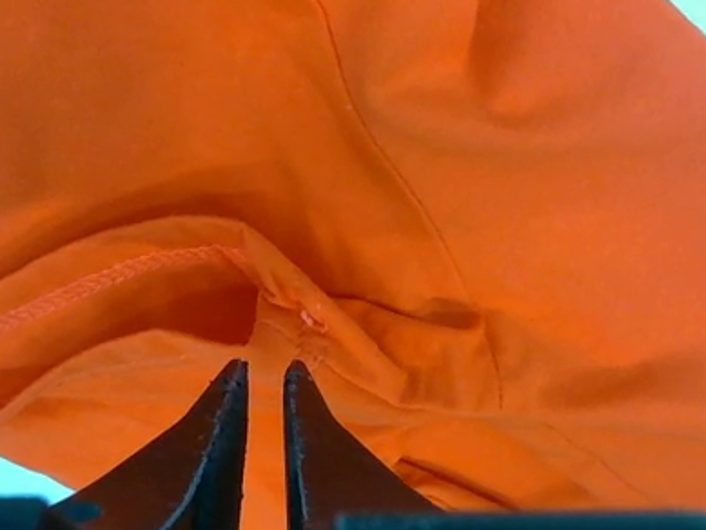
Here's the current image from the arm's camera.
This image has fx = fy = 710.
the surface at x=69, y=169 z-depth:
17.4 centimetres
the surface at x=238, y=398 z-depth:
12.3 centimetres
the surface at x=351, y=186 z-depth:
18.3 centimetres
the surface at x=331, y=391 z-depth:
20.4 centimetres
the surface at x=233, y=178 z-depth:
18.1 centimetres
the surface at x=358, y=244 z-depth:
19.0 centimetres
